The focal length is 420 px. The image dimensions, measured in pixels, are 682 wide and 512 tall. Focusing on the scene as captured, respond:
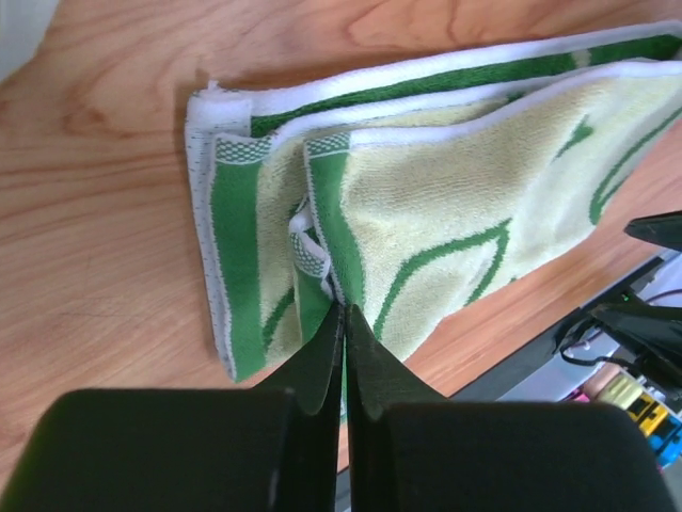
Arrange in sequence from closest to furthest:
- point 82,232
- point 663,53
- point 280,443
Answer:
point 280,443, point 82,232, point 663,53

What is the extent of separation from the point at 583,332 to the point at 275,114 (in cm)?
53.6

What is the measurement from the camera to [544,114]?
0.534ft

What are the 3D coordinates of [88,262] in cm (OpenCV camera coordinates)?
(-7.3, 0.2, 12.0)

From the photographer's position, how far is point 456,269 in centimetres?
20.2

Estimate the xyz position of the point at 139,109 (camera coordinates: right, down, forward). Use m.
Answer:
(-0.049, -0.036, 0.102)

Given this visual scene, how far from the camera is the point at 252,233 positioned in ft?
0.46

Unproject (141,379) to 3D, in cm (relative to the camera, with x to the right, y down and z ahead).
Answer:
(-7.8, 4.8, 16.3)

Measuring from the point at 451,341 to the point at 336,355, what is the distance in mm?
247

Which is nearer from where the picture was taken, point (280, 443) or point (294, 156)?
point (280, 443)

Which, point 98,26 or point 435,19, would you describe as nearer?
point 98,26

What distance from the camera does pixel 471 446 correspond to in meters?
0.03

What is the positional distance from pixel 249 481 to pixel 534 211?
0.717ft

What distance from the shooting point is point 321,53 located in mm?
119

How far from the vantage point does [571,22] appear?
6.60 inches

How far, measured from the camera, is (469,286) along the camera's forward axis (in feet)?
0.73

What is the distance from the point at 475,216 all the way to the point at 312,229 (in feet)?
0.26

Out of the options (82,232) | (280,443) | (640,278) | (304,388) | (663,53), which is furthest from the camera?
(640,278)

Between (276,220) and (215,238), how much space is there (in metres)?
0.02

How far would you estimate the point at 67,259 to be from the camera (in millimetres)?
116

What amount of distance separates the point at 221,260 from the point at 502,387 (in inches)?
18.91

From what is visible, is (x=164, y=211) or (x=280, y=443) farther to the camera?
(x=164, y=211)

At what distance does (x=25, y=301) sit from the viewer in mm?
117
